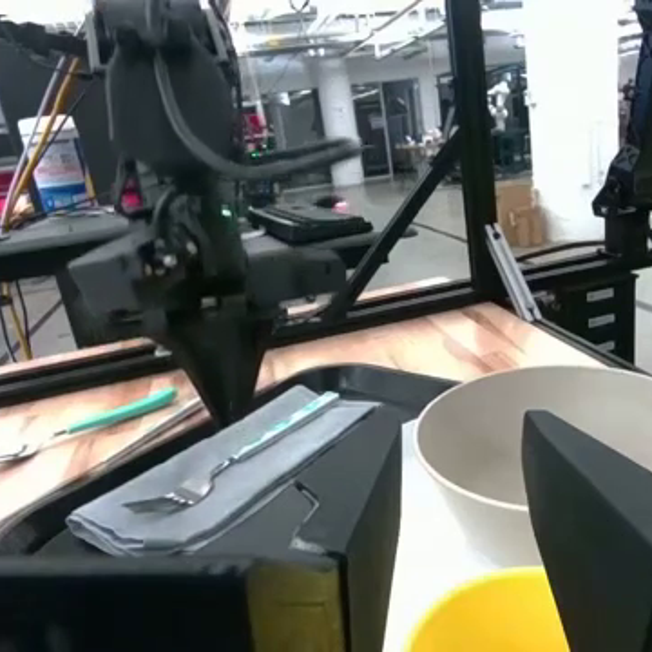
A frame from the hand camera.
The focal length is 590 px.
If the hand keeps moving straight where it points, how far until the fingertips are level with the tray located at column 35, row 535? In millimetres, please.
241 millimetres
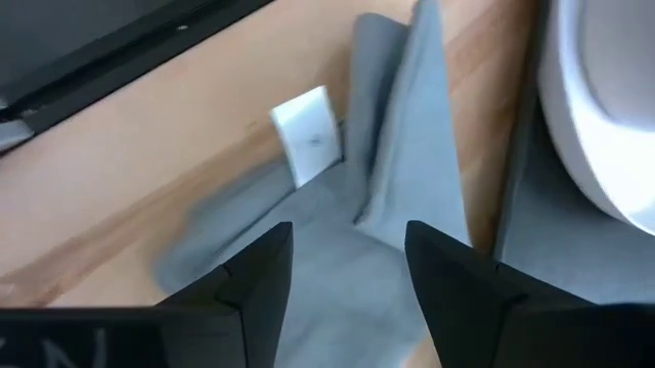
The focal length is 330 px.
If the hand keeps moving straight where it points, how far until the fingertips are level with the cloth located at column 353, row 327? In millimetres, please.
41 millimetres
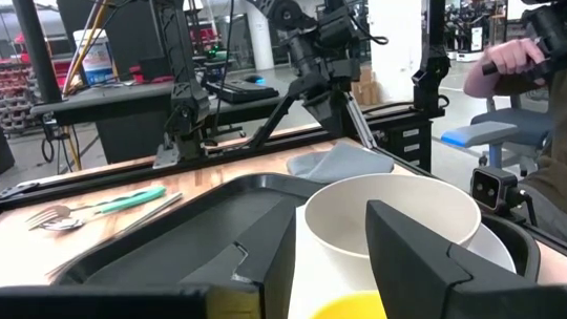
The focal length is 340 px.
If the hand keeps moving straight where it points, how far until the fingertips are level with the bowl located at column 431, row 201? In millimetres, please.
246 millimetres
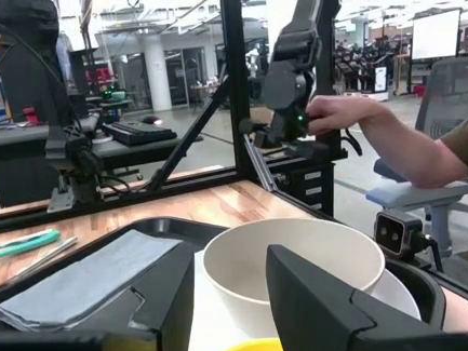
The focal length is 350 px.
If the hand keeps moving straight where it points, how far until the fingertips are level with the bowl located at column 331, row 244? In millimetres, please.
250 millimetres
